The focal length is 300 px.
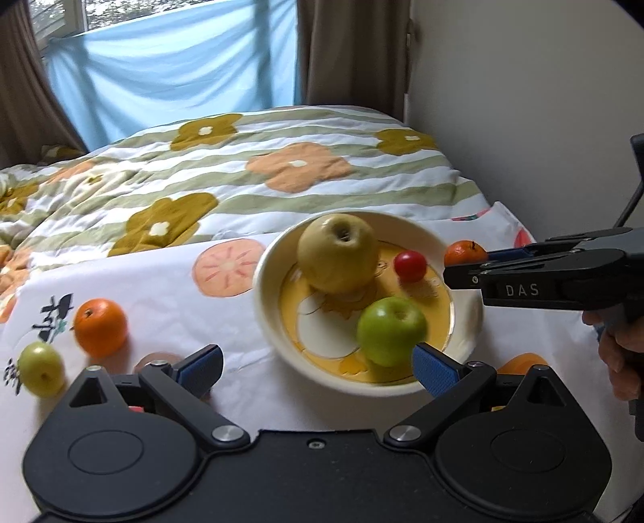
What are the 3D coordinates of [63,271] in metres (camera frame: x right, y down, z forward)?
(-0.342, -0.010, 0.298)

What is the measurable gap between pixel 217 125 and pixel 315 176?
1.731 ft

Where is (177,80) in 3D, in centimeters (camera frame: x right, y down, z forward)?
(-67.0, -95.8, 109.7)

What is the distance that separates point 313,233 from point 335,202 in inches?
18.05

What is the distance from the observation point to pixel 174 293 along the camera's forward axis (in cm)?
28.0

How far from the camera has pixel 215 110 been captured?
1.271 m

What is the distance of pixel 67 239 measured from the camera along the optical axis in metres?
0.633

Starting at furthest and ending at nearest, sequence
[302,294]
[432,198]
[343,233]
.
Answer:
[432,198]
[302,294]
[343,233]

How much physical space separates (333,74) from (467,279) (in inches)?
52.18

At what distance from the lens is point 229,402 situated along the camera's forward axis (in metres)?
0.211

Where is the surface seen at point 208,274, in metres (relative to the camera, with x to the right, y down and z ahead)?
(-0.111, -0.004, 0.295)

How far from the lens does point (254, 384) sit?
222 mm

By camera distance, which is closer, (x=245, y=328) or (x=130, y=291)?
(x=245, y=328)

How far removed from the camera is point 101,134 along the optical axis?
1.143 meters

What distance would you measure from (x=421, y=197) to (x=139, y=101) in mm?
1386

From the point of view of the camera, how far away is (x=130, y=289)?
0.921 feet

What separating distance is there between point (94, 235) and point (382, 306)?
0.781 metres

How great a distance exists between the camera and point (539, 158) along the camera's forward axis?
2.017 ft

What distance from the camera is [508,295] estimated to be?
0.137 metres

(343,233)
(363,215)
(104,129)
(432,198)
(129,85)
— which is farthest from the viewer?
(104,129)

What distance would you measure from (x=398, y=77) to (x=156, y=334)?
141.2 cm

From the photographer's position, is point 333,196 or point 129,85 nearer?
point 333,196

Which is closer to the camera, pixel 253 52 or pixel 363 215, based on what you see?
pixel 363 215
